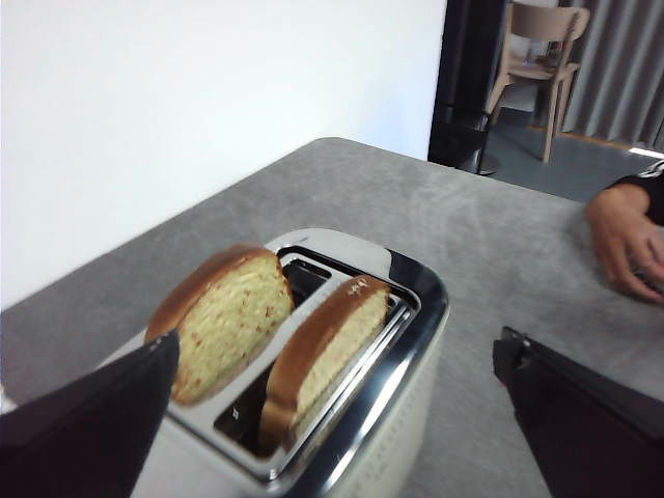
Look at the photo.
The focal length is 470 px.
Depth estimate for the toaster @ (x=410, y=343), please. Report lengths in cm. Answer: around 29.8 centimeters
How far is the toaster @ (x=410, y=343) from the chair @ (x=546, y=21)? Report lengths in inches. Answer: around 115.0 inches
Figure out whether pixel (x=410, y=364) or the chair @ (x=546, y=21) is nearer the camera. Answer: pixel (x=410, y=364)
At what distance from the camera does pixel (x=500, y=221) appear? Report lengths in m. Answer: around 0.771 meters
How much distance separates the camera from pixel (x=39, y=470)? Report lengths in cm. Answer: around 7.8 centimeters
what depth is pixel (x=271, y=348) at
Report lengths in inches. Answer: around 11.7 inches
